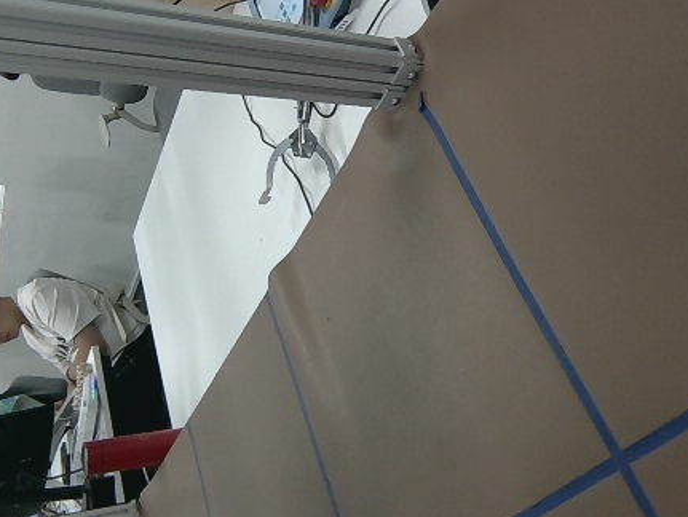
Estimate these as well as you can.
Determine whether the point at column 200, row 434 is positioned farther from the camera than the point at column 470, row 476. yes
Range to the point at column 157, row 244? 173.8 cm
i need the depth for the point at column 324, row 125 104.2 cm
Give me the range from the camera to the point at column 185, row 331. 157.3 cm
Distance between the point at column 517, row 450 and the point at column 470, row 476 please 6.9 cm
How far is the point at column 324, row 201 from where the picture was taken? 84.1 cm
